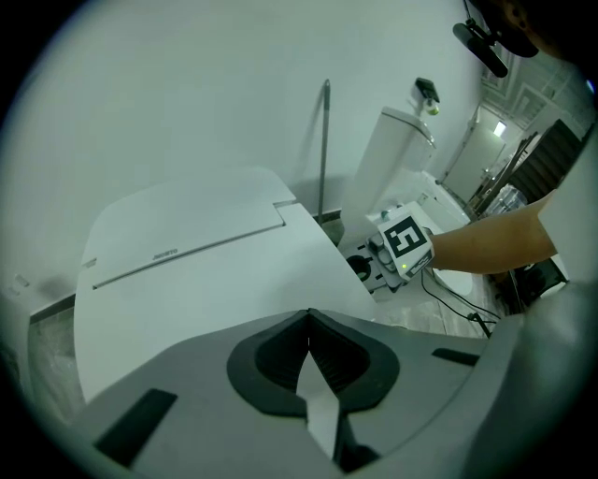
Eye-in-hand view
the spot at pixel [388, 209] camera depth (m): 0.51
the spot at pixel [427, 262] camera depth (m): 0.18
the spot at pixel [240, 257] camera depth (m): 0.16
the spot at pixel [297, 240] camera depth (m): 0.20
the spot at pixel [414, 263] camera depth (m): 0.16
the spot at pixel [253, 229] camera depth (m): 0.19
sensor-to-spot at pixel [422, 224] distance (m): 0.45
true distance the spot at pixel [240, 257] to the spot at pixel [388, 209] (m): 0.55
